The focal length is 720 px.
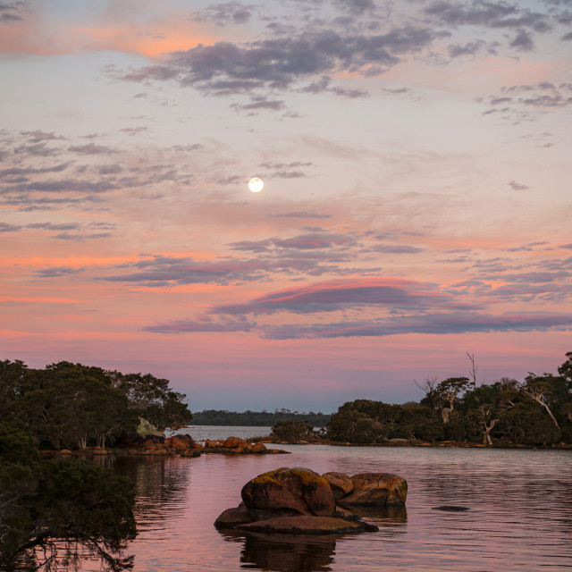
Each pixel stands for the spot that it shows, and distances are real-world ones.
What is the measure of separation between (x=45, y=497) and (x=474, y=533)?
906 inches

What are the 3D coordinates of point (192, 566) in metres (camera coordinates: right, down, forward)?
(-3.50, 10.51, 26.83)

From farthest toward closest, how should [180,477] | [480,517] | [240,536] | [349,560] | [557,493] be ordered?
[180,477]
[557,493]
[480,517]
[240,536]
[349,560]

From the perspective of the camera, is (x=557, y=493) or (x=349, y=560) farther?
(x=557, y=493)

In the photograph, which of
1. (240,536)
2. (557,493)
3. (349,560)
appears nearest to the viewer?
(349,560)

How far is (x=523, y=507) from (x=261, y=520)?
68.3ft

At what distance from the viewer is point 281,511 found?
122ft

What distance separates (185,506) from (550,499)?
27.2 m

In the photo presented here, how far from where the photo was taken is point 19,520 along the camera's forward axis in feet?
65.0

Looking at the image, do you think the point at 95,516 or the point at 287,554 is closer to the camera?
the point at 95,516

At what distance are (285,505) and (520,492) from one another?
28.9m

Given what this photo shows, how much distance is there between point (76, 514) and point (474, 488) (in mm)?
47927

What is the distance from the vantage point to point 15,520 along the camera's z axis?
19.8 metres

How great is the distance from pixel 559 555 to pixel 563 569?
3.23m

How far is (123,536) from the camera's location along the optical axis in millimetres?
21516

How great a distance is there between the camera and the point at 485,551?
3048cm

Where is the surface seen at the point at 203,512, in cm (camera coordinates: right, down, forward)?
(-504, 1381, 4362)

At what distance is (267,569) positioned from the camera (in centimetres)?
2625

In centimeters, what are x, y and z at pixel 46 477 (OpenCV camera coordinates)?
(-706, 566, 2112)

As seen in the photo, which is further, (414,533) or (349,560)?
(414,533)

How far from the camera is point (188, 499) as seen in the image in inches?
1999

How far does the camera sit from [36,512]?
2098cm

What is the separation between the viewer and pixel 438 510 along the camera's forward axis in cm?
4509
